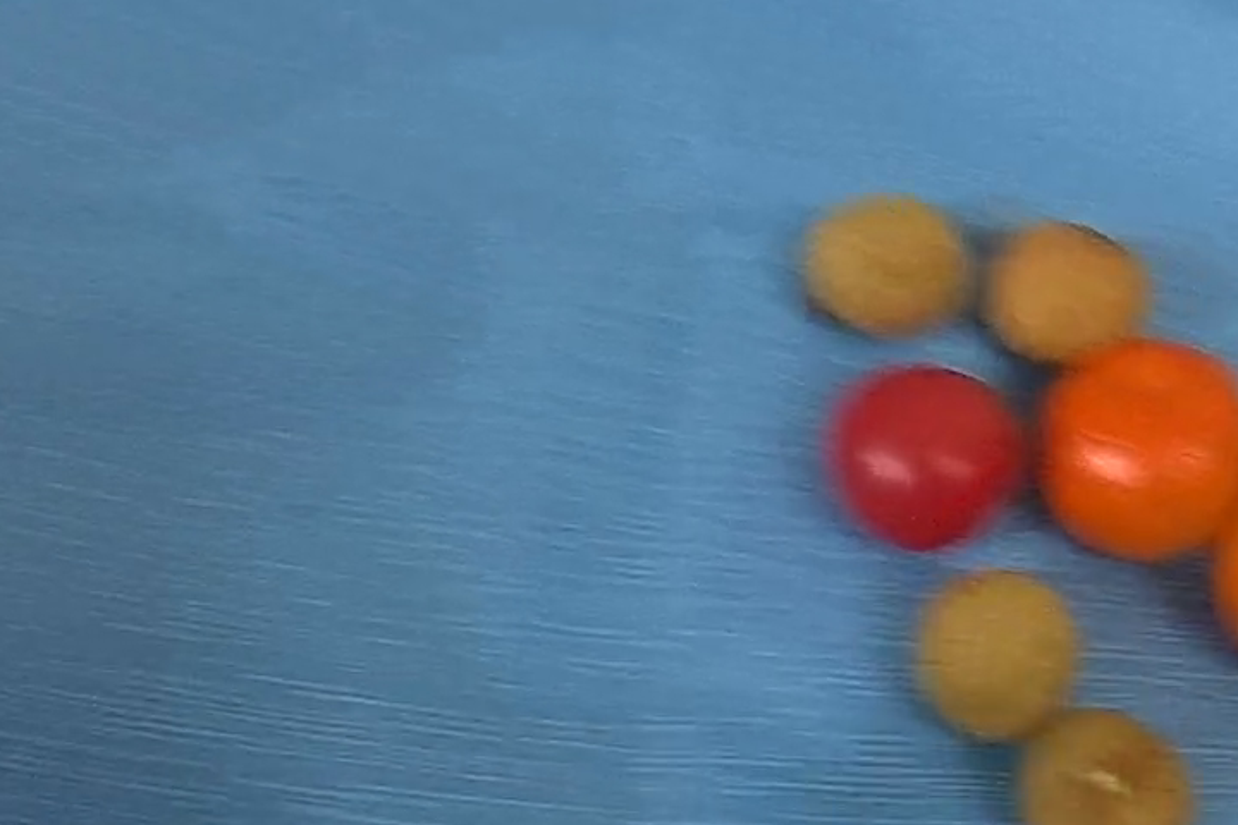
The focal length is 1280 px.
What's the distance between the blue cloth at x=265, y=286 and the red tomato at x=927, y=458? about 11.9 centimeters
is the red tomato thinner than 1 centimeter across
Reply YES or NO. NO
